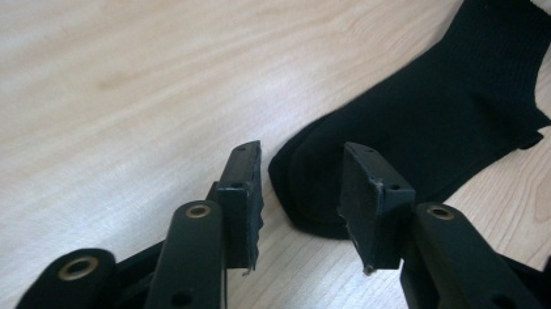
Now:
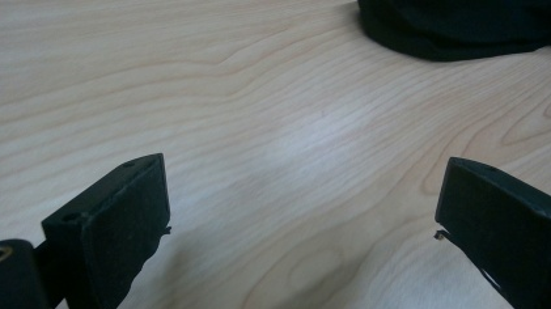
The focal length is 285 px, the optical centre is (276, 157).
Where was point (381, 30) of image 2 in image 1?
[296, 200]
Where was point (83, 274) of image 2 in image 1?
on the gripper
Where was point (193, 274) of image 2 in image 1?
out of view
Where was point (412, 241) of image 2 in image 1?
out of view
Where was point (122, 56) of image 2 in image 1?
out of view
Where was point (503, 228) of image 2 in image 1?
on the gripper
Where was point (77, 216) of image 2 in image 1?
on the gripper
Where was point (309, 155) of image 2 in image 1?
out of view
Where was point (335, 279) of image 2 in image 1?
out of view
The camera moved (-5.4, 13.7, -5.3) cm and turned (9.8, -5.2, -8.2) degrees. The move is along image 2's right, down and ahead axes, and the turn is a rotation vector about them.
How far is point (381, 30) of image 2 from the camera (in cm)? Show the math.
In image 1: (296, 200)
Lens distortion: small
Without the rotation = (296, 200) rotated by (-9.8, 5.2, 8.2) degrees = (313, 257)
Disparity in y = 257 - 30 = 227 px
Pixels from centre = 257 - 157 = 100 px
Depth = (focal length * move down - pixels from centre * move ahead) / disparity = (285 * 13.7 - 100 * (-5.3)) / 227 = (3904.5 - (-530)) / 227 = 4434.5 / 227 = 19.5 cm
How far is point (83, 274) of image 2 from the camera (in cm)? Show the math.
In image 1: it moves with the camera, so can't triangulate
Depth ~ 5.6 cm
